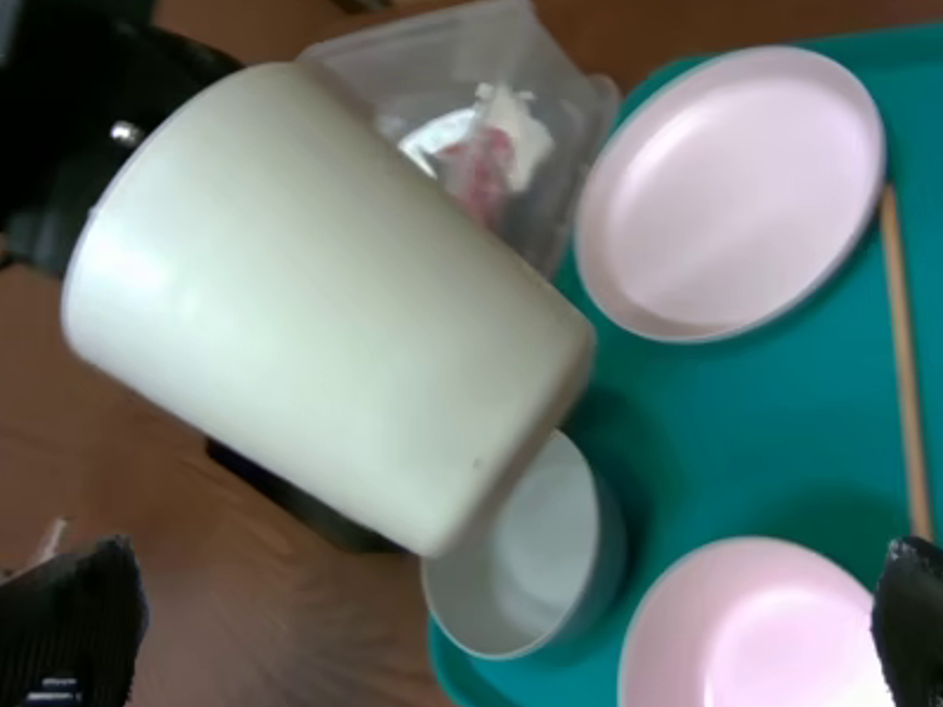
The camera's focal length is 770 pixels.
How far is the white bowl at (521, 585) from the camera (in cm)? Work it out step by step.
Real size ≈ 11.4 cm
Edge pixels: (455, 643), (612, 492)
Size in the image = √((612 − 455)² + (643 − 492)²) = 218 px
Depth = focal length × real size / size in the image = 770 × 11.4 / 218 = 40.3 cm
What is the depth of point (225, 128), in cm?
13.4
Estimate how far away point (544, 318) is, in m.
0.145
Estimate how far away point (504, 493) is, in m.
0.144
